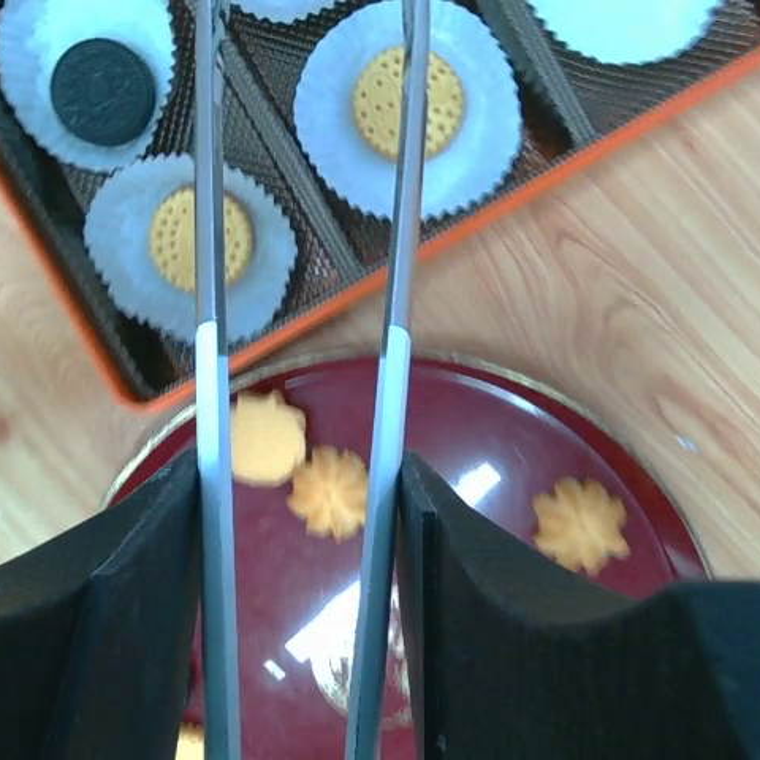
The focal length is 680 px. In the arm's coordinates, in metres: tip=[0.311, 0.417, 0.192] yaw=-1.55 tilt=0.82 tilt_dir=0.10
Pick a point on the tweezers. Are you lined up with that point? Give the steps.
Tweezers: at (220, 634)
Spot straight below the gripper: (347, 399)
Error right in the picture: about -0.012 m
Error up in the picture: about -0.028 m
Picture right, in the arm's axes = (cos(yaw), sin(yaw)) = (cos(-1.55), sin(-1.55)) = (0.021, -1.000)
Picture up, in the arm's axes = (-sin(yaw), cos(yaw)) = (1.000, 0.021)
Move = error right * picture right + error up * picture up = -0.012 * (0.021, -1.000) + (-0.028) * (1.000, 0.021) = (-0.028, 0.011) m
Target = tip + move = (0.311, 0.417) + (-0.028, 0.011) = (0.283, 0.428) m
Length of the move = sqrt((-0.028)^2 + 0.011^2) = 0.030 m
Lined up (within 0.02 m)? 0.030 >= 0.02, so no
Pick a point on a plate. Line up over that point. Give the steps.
Plate: at (501, 434)
Spot straight below the gripper: (347, 399)
Error right in the picture: about 0.071 m
Error up in the picture: about -0.016 m
Picture right, in the arm's axes = (cos(yaw), sin(yaw)) = (cos(-1.55), sin(-1.55)) = (0.021, -1.000)
Picture up, in the arm's axes = (-sin(yaw), cos(yaw)) = (1.000, 0.021)
Move = error right * picture right + error up * picture up = 0.071 * (0.021, -1.000) + (-0.016) * (1.000, 0.021) = (-0.015, -0.071) m
Target = tip + move = (0.311, 0.417) + (-0.015, -0.071) = (0.296, 0.346) m
Length of the move = sqrt((-0.015)^2 + (-0.071)^2) = 0.073 m
Lined up before moving (within 0.02 m)? 0.073 >= 0.02, so no
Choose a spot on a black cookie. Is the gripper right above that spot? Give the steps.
Black cookie: at (105, 94)
Spot straight below the gripper: (347, 399)
Error right in the picture: about -0.108 m
Error up in the picture: about 0.136 m
Picture right, in the arm's axes = (cos(yaw), sin(yaw)) = (cos(-1.55), sin(-1.55)) = (0.021, -1.000)
Picture up, in the arm's axes = (-sin(yaw), cos(yaw)) = (1.000, 0.021)
Move = error right * picture right + error up * picture up = -0.108 * (0.021, -1.000) + 0.136 * (1.000, 0.021) = (0.134, 0.111) m
Target = tip + move = (0.311, 0.417) + (0.134, 0.111) = (0.445, 0.528) m
Length of the move = sqrt(0.134^2 + 0.111^2) = 0.174 m
Lined up (within 0.02 m)? 0.174 >= 0.02, so no
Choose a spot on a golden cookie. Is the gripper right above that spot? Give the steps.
Golden cookie: at (379, 79)
Spot straight below the gripper: (347, 399)
Error right in the picture: about 0.014 m
Error up in the picture: about 0.139 m
Picture right, in the arm's axes = (cos(yaw), sin(yaw)) = (cos(-1.55), sin(-1.55)) = (0.021, -1.000)
Picture up, in the arm's axes = (-sin(yaw), cos(yaw)) = (1.000, 0.021)
Move = error right * picture right + error up * picture up = 0.014 * (0.021, -1.000) + 0.139 * (1.000, 0.021) = (0.139, -0.011) m
Target = tip + move = (0.311, 0.417) + (0.139, -0.011) = (0.450, 0.406) m
Length of the move = sqrt(0.139^2 + (-0.011)^2) = 0.139 m
Lined up (within 0.02 m)? 0.139 >= 0.02, so no
